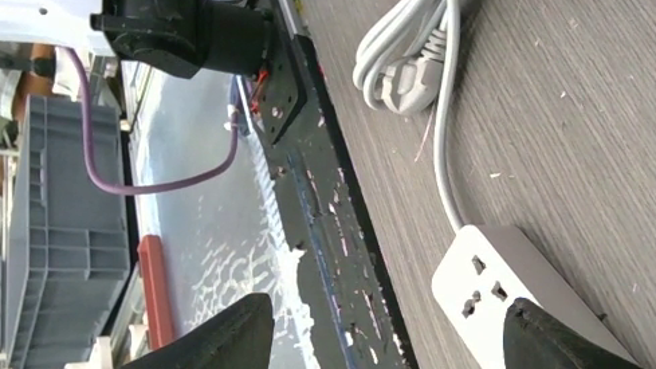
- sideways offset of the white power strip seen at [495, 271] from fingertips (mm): right by 50
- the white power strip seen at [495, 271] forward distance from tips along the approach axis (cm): 8.2
